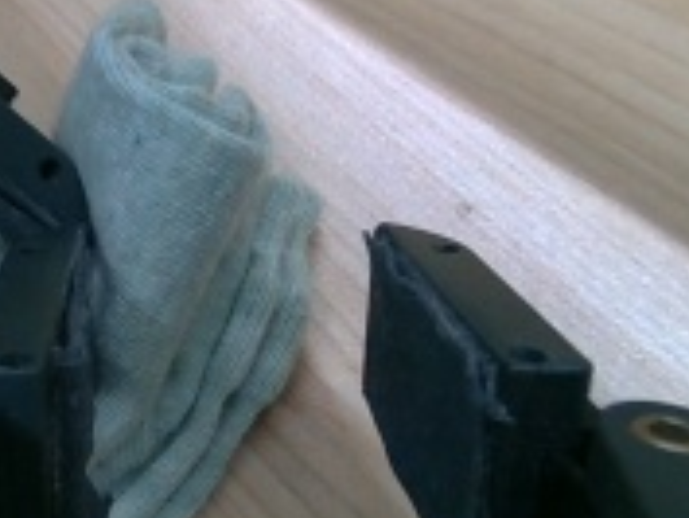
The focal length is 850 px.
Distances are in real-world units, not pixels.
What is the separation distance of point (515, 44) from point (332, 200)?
42 mm

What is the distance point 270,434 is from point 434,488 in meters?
0.045

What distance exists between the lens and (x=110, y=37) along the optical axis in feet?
0.274

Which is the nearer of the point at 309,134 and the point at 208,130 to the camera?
the point at 208,130

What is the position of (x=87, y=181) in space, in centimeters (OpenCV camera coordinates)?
(-2.7, -0.8, 8.6)

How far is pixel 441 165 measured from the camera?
0.468 feet

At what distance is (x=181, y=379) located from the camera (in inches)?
3.92

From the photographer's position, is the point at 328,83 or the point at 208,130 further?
the point at 328,83

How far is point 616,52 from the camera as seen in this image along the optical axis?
5.91 inches

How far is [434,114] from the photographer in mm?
146

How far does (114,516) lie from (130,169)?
5.5 cm

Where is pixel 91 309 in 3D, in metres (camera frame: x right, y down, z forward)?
(-0.026, 0.005, 0.086)

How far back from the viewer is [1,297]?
72 mm

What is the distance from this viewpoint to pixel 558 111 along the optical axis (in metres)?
0.146

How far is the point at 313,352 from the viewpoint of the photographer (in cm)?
13.0

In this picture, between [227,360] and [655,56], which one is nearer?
[227,360]
